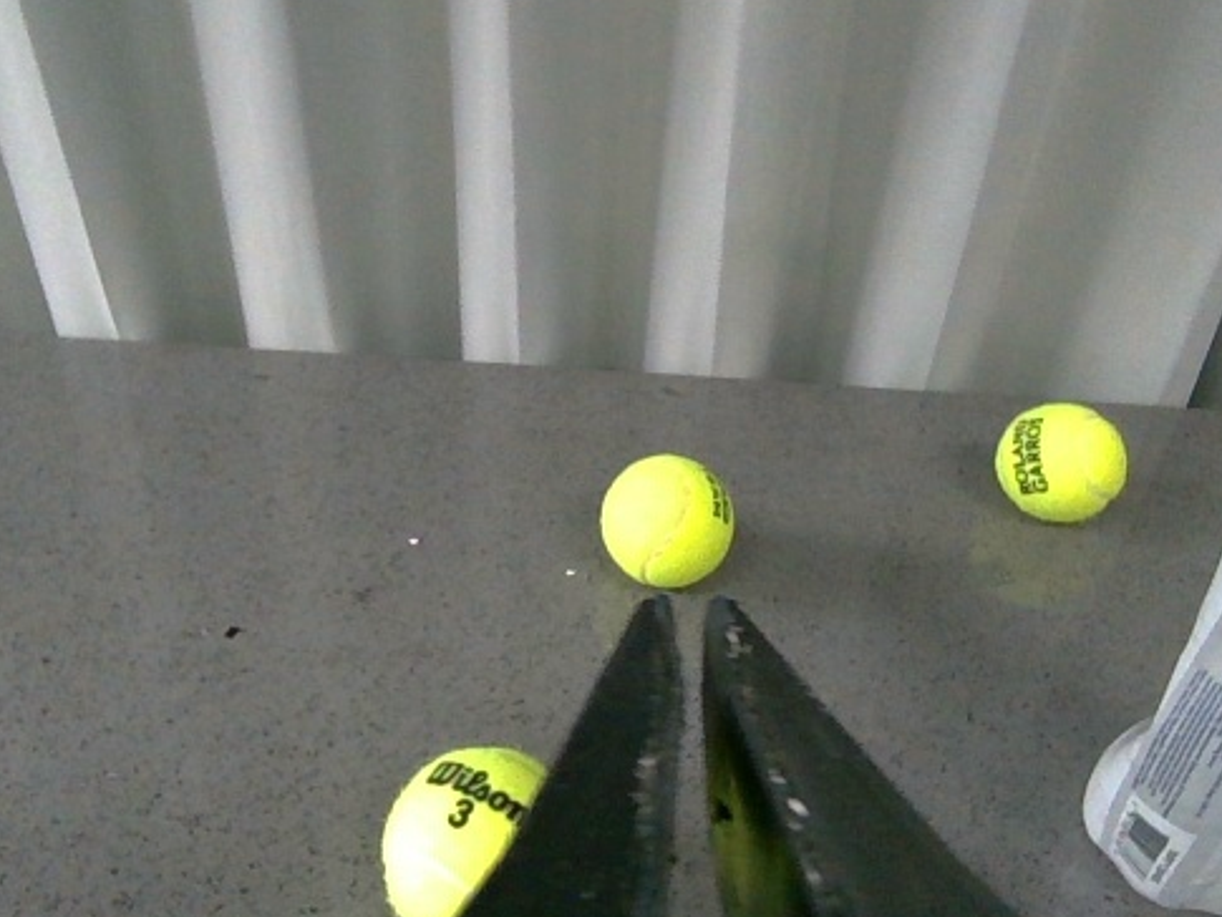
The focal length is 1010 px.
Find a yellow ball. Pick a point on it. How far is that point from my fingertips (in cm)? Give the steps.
Where the fingertips would meet: at (671, 637), depth ≈ 10.2 cm
Yellow ball: at (666, 510), depth ≈ 49.3 cm
Forward = object depth - fingertip depth = 49.3 - 10.2 = 39.1 cm
Right of the fingertips ≈ 3.2 cm
Down from the fingertips ≈ 2.0 cm
Distance = sqrt(forward^2 + right^2 + down^2) = sqrt(39.1^2 + 3.2^2 + 2.0^2) = 39.3 cm
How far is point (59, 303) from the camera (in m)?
0.732
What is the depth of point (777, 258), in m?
0.677
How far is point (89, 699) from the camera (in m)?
0.445
